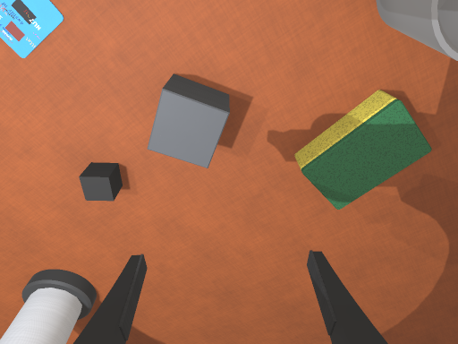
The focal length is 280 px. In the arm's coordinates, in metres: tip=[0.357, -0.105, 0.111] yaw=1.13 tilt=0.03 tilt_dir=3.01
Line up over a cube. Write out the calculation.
Cube: at (189, 121)
Spot straight below the gripper: (226, 118)
Error right in the image ~ -0.028 m
Error up in the image ~ 0.017 m
Image right, in the arm's axes = (cos(yaw), sin(yaw)) = (cos(1.13), sin(1.13)) = (0.427, 0.904)
Image up, in the arm's axes = (-sin(yaw), cos(yaw)) = (-0.904, 0.427)
Move = error right * image right + error up * image up = -0.028 * (0.427, 0.904) + 0.017 * (-0.904, 0.427) = (-0.027, -0.018) m
Goal = tip + move = (0.357, -0.105) + (-0.027, -0.018) = (0.330, -0.123) m
Distance to move = sqrt((-0.027)**2 + (-0.018)**2) = 0.032 m
Lined up already (within 0.02 m)? 0.032 >= 0.02, so no
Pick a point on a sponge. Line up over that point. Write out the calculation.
Sponge: at (362, 150)
Spot straight below the gripper: (226, 118)
Error right in the image ~ 0.119 m
Error up in the image ~ -0.018 m
Image right, in the arm's axes = (cos(yaw), sin(yaw)) = (cos(1.13), sin(1.13)) = (0.427, 0.904)
Image up, in the arm's axes = (-sin(yaw), cos(yaw)) = (-0.904, 0.427)
Move = error right * image right + error up * image up = 0.119 * (0.427, 0.904) + (-0.018) * (-0.904, 0.427) = (0.067, 0.100) m
Goal = tip + move = (0.357, -0.105) + (0.067, 0.100) = (0.424, -0.005) m
Distance to move = sqrt(0.067**2 + 0.100**2) = 0.120 m
Lined up already (within 0.02 m)? 0.120 >= 0.02, so no
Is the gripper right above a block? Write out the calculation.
Block: at (101, 181)
Spot straight below the gripper: (226, 118)
Error right in the image ~ -0.121 m
Error up in the image ~ -0.051 m
Image right, in the arm's axes = (cos(yaw), sin(yaw)) = (cos(1.13), sin(1.13)) = (0.427, 0.904)
Image up, in the arm's axes = (-sin(yaw), cos(yaw)) = (-0.904, 0.427)
Move = error right * image right + error up * image up = -0.121 * (0.427, 0.904) + (-0.051) * (-0.904, 0.427) = (-0.006, -0.131) m
Goal = tip + move = (0.357, -0.105) + (-0.006, -0.131) = (0.351, -0.236) m
Distance to move = sqrt((-0.006)**2 + (-0.131)**2) = 0.131 m
Lined up (within 0.02 m)? 0.131 >= 0.02, so no
